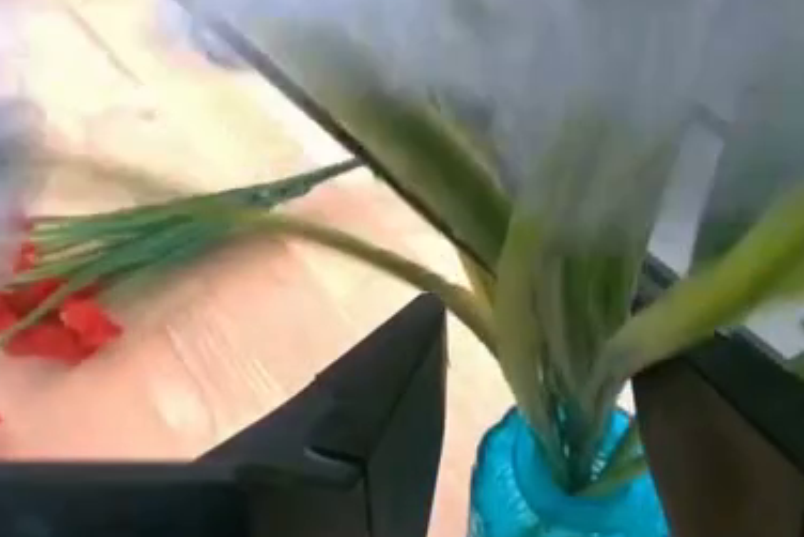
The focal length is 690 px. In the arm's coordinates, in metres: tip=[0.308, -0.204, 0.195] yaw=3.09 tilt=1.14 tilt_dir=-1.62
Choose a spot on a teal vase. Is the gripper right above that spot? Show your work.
Teal vase: at (548, 535)
Where the gripper would land: (519, 511)
Gap right in the picture ~ 0.006 m
Gap up in the picture ~ -0.006 m
Picture right, in the arm's axes = (cos(yaw), sin(yaw)) = (cos(3.09), sin(3.09)) = (-0.999, 0.052)
Picture up, in the arm's axes = (-sin(yaw), cos(yaw)) = (-0.052, -0.999)
Move = gap right * picture right + gap up * picture up = 0.006 * (-0.999, 0.052) + (-0.006) * (-0.052, -0.999) = (-0.006, 0.006) m
Target = tip + move = (0.308, -0.204) + (-0.006, 0.006) = (0.302, -0.198) m
Length of the move = sqrt((-0.006)**2 + 0.006**2) = 0.008 m
Lined up (within 0.02 m)? 0.008 < 0.02, so yes
